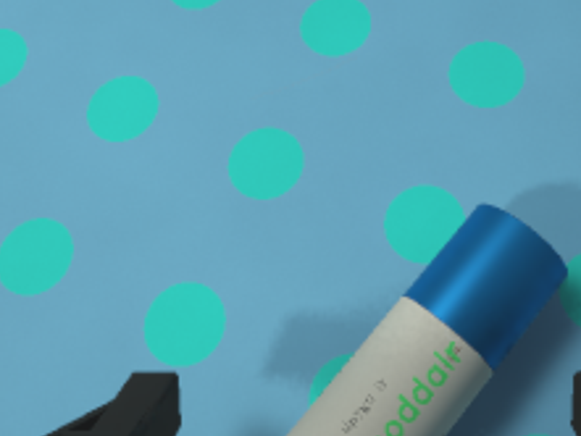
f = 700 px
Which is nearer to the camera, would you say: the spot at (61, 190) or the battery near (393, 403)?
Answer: the battery near (393, 403)
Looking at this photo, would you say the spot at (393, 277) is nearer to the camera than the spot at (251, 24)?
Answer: yes
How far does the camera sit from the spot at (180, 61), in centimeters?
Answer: about 16.8 cm
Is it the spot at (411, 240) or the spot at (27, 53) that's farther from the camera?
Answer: the spot at (27, 53)
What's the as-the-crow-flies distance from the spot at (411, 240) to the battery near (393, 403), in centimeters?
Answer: about 3.9 cm
